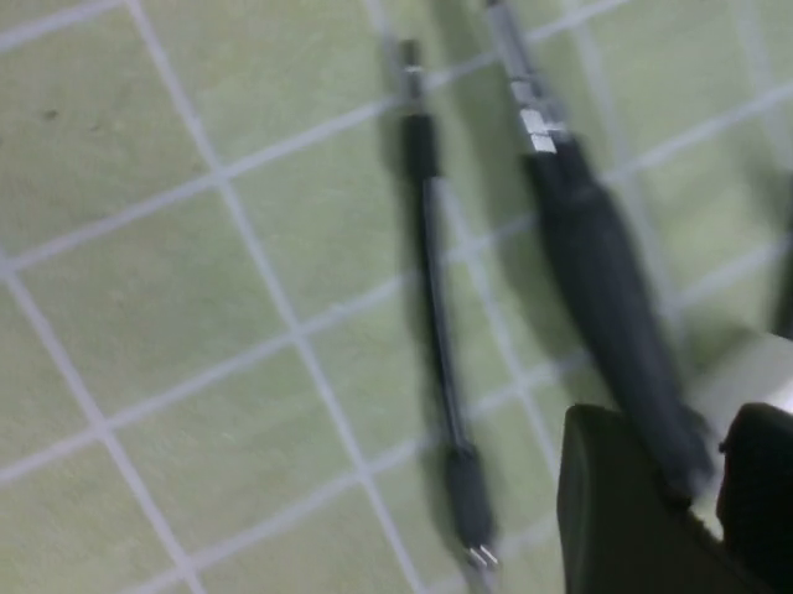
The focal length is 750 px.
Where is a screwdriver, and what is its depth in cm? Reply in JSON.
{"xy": [587, 246], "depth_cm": 18.0}
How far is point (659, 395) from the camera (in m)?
0.190
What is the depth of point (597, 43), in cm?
18.8
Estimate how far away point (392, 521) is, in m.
0.193
